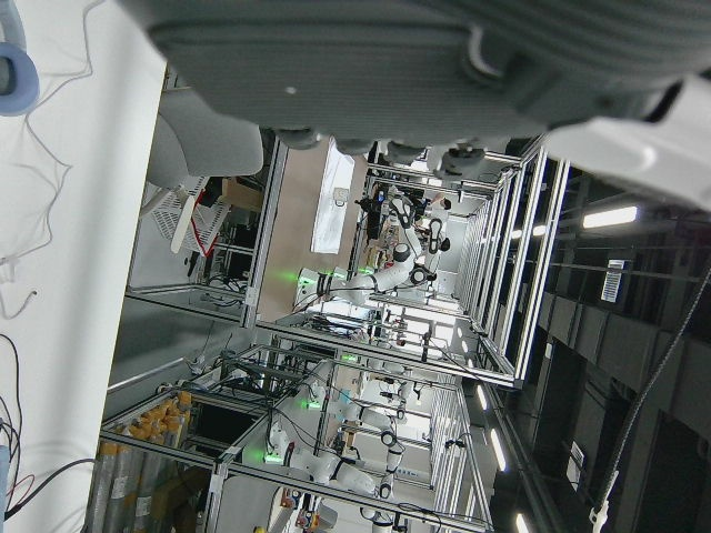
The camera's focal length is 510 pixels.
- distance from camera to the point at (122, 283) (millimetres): 1045
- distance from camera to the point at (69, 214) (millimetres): 947
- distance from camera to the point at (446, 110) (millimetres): 108
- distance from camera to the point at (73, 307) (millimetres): 977
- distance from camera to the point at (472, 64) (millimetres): 94
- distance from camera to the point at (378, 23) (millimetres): 89
